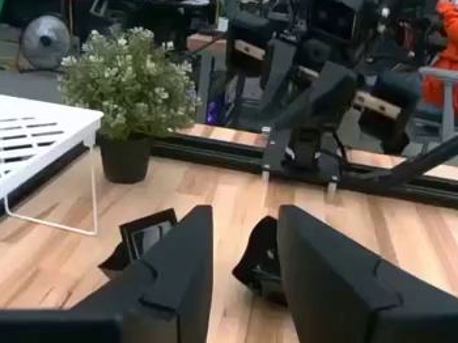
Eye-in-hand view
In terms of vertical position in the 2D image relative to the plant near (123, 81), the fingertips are further down.
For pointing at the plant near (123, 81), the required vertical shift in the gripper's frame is down.
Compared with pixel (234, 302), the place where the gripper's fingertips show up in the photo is higher.
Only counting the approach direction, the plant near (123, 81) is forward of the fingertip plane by 0.419 metres.
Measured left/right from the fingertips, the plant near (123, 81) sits 0.116 metres to the left.
